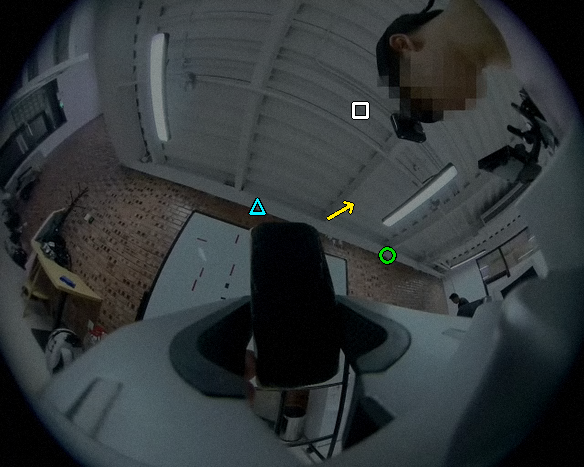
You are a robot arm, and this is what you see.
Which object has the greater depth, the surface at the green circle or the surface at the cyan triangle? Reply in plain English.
Seen from the camera, of the surface at the green circle and the surface at the cyan triangle the further one is the surface at the green circle.
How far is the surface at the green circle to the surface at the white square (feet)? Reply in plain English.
The Euclidean distance from the surface at the green circle to the surface at the white square measures 8.9 feet.
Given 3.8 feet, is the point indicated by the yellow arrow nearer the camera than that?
No
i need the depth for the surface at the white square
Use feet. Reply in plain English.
The estimated depth of the surface at the white square from the camera is 3.5 feet.
